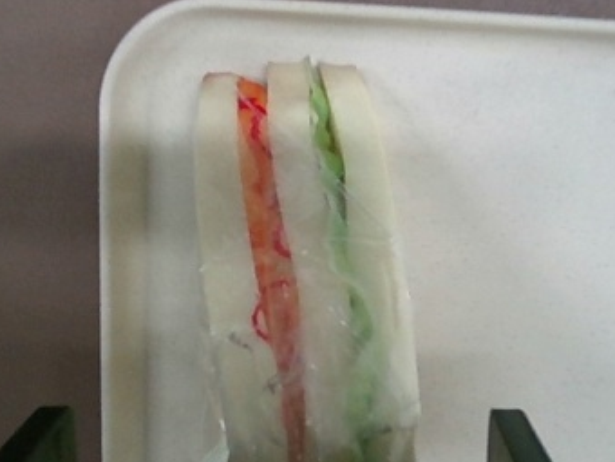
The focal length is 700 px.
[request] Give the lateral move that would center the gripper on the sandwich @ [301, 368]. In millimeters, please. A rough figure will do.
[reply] 3mm right
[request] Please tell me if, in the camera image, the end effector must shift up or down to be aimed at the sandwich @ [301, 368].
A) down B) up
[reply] B
